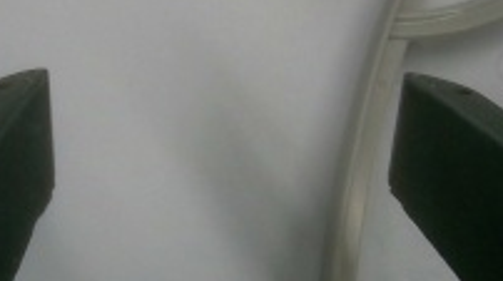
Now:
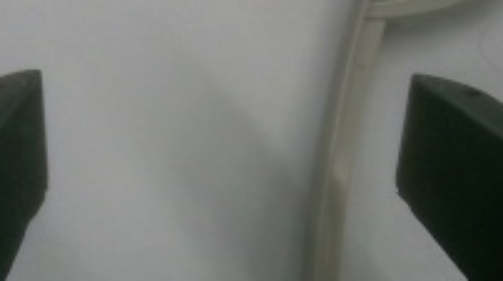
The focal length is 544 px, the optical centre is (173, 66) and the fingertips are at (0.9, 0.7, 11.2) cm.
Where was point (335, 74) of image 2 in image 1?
[358, 88]
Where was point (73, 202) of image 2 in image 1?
[85, 199]
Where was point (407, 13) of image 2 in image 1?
[429, 34]
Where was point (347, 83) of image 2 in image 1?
[369, 97]
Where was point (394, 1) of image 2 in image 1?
[417, 21]
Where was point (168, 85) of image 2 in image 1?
[194, 90]
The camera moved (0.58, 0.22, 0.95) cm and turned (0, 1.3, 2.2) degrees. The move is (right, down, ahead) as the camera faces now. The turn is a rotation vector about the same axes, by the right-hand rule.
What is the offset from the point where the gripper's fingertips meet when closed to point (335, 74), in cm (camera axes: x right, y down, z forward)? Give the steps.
In image 1: (358, 88)
Lens distortion: small
Without the rotation = (358, 88) rotated by (0, -1.3, -2.2) degrees = (345, 81)
Disparity in x = 345 - 335 = 10 px
Pixels from centre = 345 - 173 = 172 px
Depth = (focal length · move right - pixels from centre · move ahead) / disparity = (544 · 0.58 - 172 · 0.95) / 10 = (315.52 - 163.4) / 10 = 152.12 / 10 = 15.2 cm
Right of the camera = (x - centre x) · depth / focal length = (335 - 173) · 15.2 / 544 = 4.5 cm
Down from the camera = (y - centre y) · depth / focal length = (74 - 66) · 15.2 / 544 = 0.2 cm
From the fingertips = (right, down, depth) - fingertips = (4.5, 0.2, 15.2) - (0.9, 0.7, 11.2) = (3.6, -0.5, 4.0) cm
If I closed now, would that point be between the fingertips? no
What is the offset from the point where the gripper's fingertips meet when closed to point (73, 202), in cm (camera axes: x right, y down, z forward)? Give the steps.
In image 1: (85, 199)
Lens distortion: small
Without the rotation = (85, 199) rotated by (0, -1.3, -2.2) degrees = (77, 203)
Disparity in x = 77 - 73 = 4 px, too small to triangulate
Estimated depth ≈ 15.2 cm
Right of the camera = (x - centre x) · depth / focal length = (73 - 173) · 15.2 / 544 = -2.8 cm
Down from the camera = (y - centre y) · depth / focal length = (202 - 66) · 15.2 / 544 = 3.8 cm
From the fingertips = (right, down, depth) - fingertips = (-2.8, 3.8, 15.2) - (0.9, 0.7, 11.2) = (-3.7, 3.1, 4.0) cm
If I closed now, would that point be between the fingertips? no
